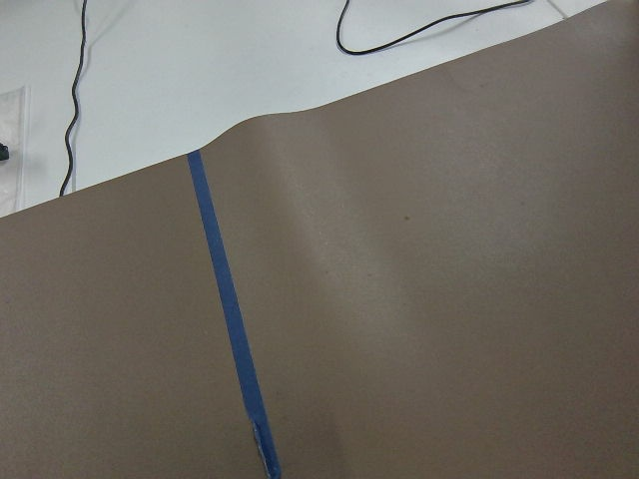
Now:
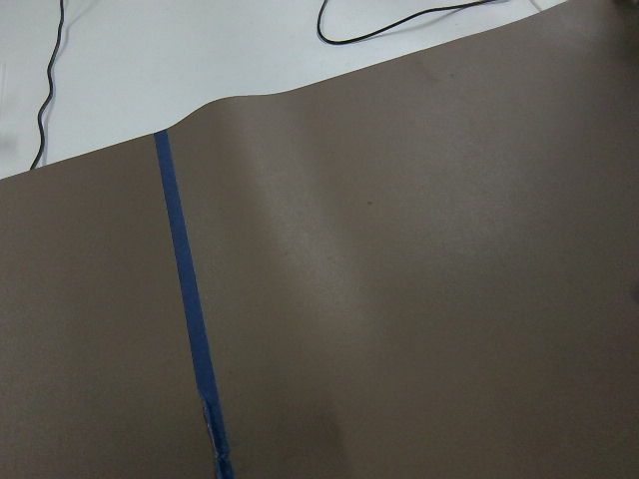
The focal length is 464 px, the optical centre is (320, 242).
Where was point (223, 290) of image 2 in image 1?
[265, 310]
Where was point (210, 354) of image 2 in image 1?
[256, 375]
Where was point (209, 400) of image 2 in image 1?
[257, 422]
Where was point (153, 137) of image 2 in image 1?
[186, 157]
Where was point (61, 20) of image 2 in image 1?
[83, 40]
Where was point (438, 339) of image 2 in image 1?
[485, 355]
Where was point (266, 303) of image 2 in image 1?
[308, 323]
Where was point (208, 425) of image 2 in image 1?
[258, 447]
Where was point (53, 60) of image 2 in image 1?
[77, 80]
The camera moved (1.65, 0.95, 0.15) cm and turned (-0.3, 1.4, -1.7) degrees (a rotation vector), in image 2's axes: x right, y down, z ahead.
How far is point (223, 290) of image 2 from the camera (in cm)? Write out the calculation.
In image 1: (265, 310)
Lens distortion: small
Without the rotation = (265, 310) rotated by (0.3, -1.4, 1.7) degrees = (252, 306)
Parallax in x = 252 - 223 = 29 px
Pixels from centre = 252 - 320 = -68 px
Depth = (focal length * move right - pixels from centre * move ahead) / parallax = (464 * 1.65 - (-68) * 0.15) / 29 = (765.6 - (-10.2)) / 29 = 775.8 / 29 = 26.8 cm
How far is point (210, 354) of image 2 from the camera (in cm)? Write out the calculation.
In image 1: (256, 375)
Lens distortion: small
Without the rotation = (256, 375) rotated by (0.3, -1.4, 1.7) degrees = (241, 371)
Parallax in x = 241 - 210 = 31 px
Pixels from centre = 241 - 320 = -79 px
Depth = (focal length * move right - pixels from centre * move ahead) / parallax = (464 * 1.65 - (-79) * 0.15) / 31 = (765.6 - (-11.85)) / 31 = 777.45 / 31 = 25.1 cm
